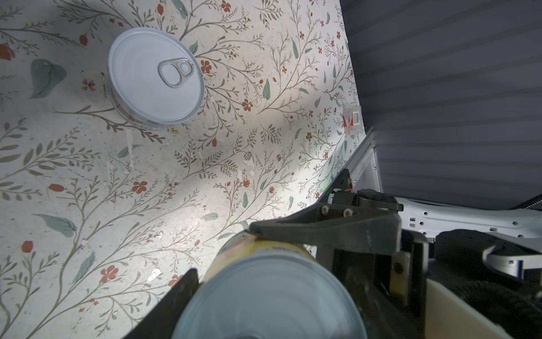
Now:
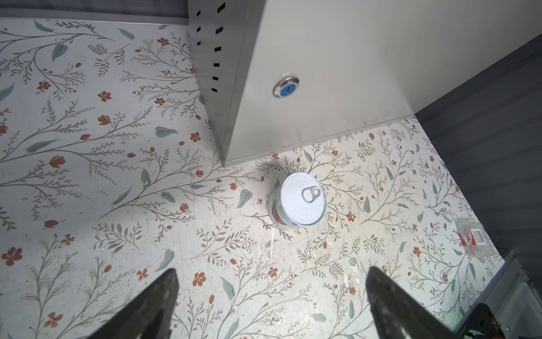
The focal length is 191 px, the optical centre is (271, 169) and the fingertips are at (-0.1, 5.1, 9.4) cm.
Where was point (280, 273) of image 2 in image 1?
[152, 185]
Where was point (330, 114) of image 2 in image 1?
out of view
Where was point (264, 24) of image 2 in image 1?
out of view
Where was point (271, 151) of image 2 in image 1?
out of view
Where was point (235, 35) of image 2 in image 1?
out of view
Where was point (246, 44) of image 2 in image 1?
out of view
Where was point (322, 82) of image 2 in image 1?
out of view
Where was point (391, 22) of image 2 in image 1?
out of view
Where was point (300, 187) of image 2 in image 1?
[153, 58]
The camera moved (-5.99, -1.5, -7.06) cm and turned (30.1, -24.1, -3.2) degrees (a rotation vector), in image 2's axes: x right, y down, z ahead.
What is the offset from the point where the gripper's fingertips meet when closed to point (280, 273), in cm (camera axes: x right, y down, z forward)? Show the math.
Same point in image 1: (152, 185)
Lens distortion: small
With the camera's turn undone = (152, 185) rotated by (-30.1, 24.1, 3.2) degrees = (231, 285)
Parallax in x = 231 - 280 = -49 px
Pixels from centre = 231 - 271 = -40 px
Depth = (focal length × move right - pixels from centre × move ahead) / parallax = (191 × (-5.99) - (-40) × (-7.06)) / (-49) = (-1144.09 - 282.4) / (-49) = -1426.49 / (-49) = 29.1 cm
Right of the camera ≈ 1.4 cm
Down from the camera ≈ 14.9 cm
From the fingertips = (right, down, depth) - fingertips = (1.4, 14.9, 29.1) - (-0.1, 5.1, 9.4) = (1.5, 9.8, 19.7) cm
Between the fingers? no
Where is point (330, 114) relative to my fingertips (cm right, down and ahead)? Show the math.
Same point in image 1: out of view, so can't triangulate
Depth by eye ≈ 28.8 cm
Right of the camera ≈ 8.9 cm
Down from the camera ≈ -7.7 cm
From the fingertips = (right, down, depth) - fingertips = (8.9, -7.7, 28.8) - (-0.1, 5.1, 9.4) = (9.0, -12.8, 19.4) cm
Between the fingers? no
